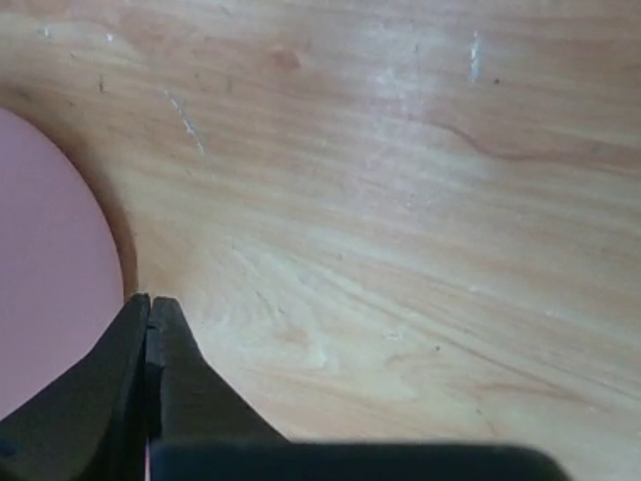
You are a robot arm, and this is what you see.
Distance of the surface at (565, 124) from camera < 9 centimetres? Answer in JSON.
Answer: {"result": false}
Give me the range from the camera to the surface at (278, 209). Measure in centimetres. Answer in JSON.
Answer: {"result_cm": 22.3}
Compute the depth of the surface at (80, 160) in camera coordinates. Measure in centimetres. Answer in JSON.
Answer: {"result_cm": 25.4}
